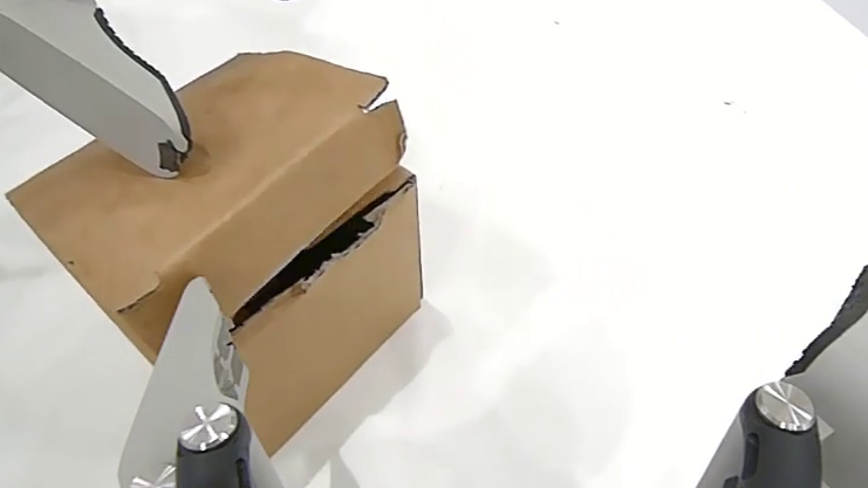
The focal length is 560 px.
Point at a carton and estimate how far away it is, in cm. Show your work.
Location: (292, 204)
Opposite edges: (128, 335), (381, 104)
Size in the image = √((381 − 128)² + (335 − 104)²) = 343 px
Actual size ≈ 7.9 cm
Distance from the camera = focal length × actual size / size in the image = 560 × 7.9 / 343 = 12.9 cm
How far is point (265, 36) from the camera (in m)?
0.32
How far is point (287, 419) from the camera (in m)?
0.20
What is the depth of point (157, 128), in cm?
12.8
